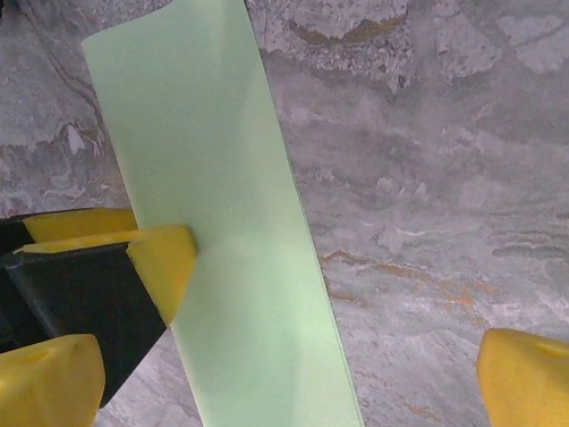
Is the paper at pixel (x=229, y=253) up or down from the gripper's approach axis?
down

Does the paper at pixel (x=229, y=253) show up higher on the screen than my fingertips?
yes

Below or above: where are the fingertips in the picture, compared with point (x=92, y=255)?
below

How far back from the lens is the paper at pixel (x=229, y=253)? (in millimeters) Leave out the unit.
196

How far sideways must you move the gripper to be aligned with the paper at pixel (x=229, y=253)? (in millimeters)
26 left

